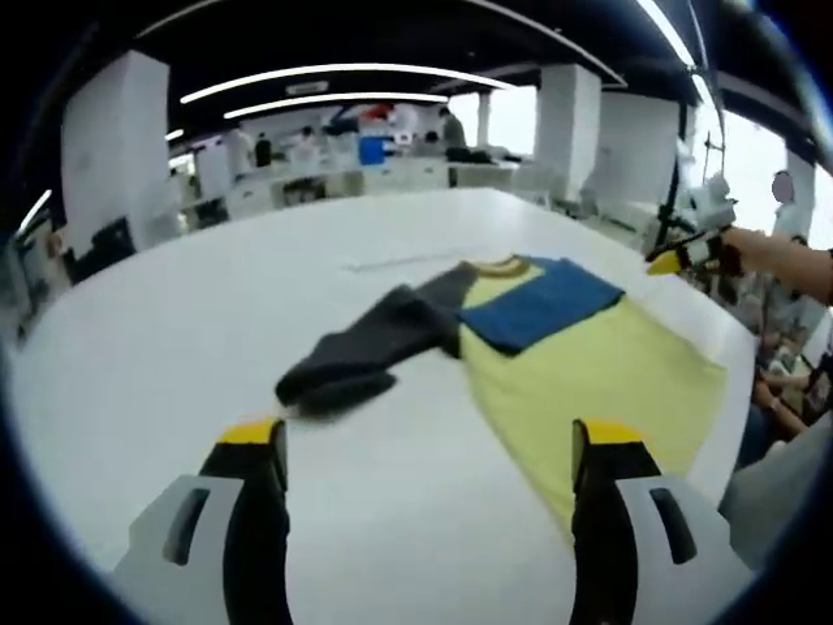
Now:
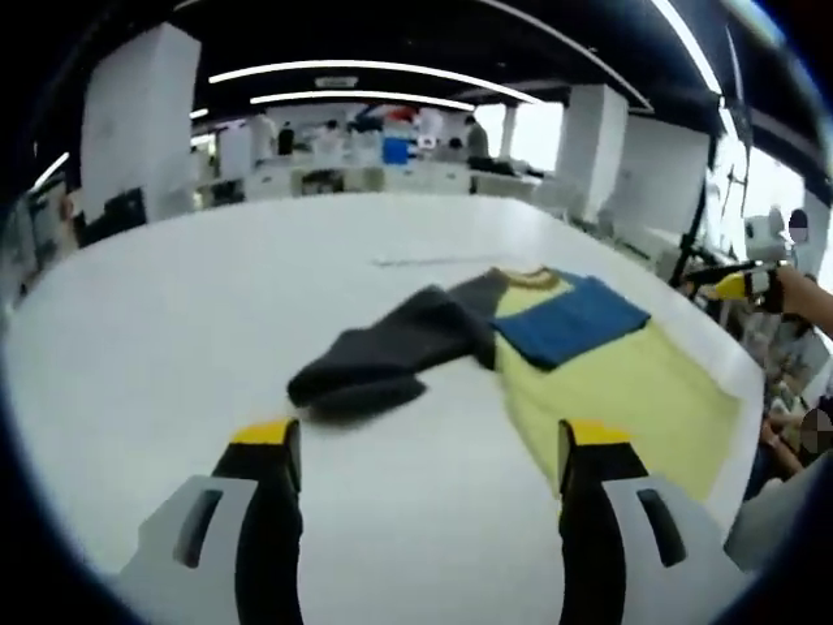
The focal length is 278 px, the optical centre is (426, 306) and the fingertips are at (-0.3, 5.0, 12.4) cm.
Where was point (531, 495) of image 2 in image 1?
[500, 477]
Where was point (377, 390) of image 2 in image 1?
[352, 385]
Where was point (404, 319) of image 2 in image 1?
[377, 319]
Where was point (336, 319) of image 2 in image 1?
[317, 324]
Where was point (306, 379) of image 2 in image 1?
[292, 380]
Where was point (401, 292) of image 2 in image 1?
[374, 294]
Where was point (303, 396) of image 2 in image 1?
[291, 395]
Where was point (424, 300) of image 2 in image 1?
[394, 300]
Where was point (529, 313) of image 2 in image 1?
[497, 301]
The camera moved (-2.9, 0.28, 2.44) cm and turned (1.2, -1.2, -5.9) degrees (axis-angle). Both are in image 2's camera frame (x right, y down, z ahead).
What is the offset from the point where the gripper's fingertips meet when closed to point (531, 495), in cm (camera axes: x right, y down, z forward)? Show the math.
In image 1: (500, 477)
Lens distortion: too large to triangulate
Depth: about 14.6 cm
Right of the camera: about 7.1 cm
Down from the camera: about 12.9 cm
Offset = (right, down, depth) - fingertips = (7.1, 12.9, 14.6) - (-0.3, 5.0, 12.4) = (7.4, 7.9, 2.2) cm
Between the fingers? no
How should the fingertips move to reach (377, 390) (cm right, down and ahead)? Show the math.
In image 1: (352, 385)
Lens distortion: too large to triangulate
Depth: about 20.3 cm
Right of the camera: about -3.8 cm
Down from the camera: about 6.4 cm
Offset = (right, down, depth) - fingertips = (-3.8, 6.4, 20.3) - (-0.3, 5.0, 12.4) = (-3.5, 1.4, 7.9) cm
Between the fingers? no
